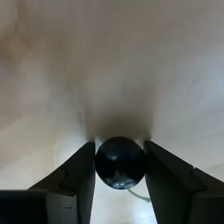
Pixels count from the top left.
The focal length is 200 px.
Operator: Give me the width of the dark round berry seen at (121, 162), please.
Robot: In reality, the dark round berry seen at (121, 162) is 2.5 cm wide.
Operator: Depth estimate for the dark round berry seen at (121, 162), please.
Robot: The picture puts the dark round berry seen at (121, 162) at a depth of 9.2 cm.
